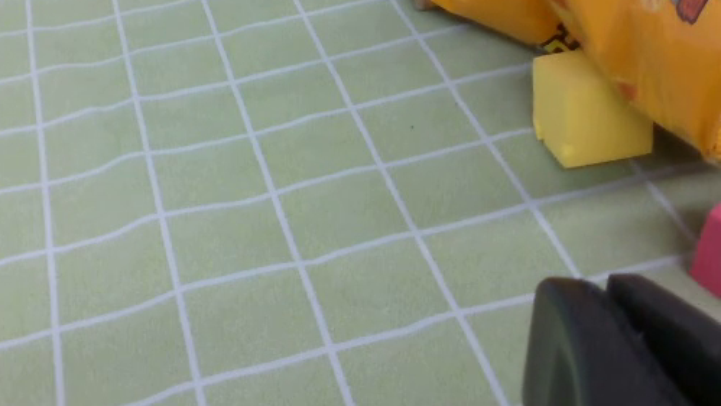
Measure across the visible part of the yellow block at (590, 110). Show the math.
Actual span ≈ 4.7 cm
Edges: (580, 50), (599, 163)
Apparent span = √((599 − 580)² + (163 − 50)²) = 115 px
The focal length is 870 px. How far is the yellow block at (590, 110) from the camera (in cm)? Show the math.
Depth = focal length × actual span ÷ apparent span = 870 × 4.7 ÷ 115 = 35.6 cm
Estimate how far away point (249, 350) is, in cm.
32.1
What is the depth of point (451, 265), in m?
0.34
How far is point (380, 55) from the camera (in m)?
0.44
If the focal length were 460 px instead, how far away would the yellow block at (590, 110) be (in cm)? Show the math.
Depth = focal length × actual span ÷ apparent span = 460 × 4.7 ÷ 115 = 18.8 cm
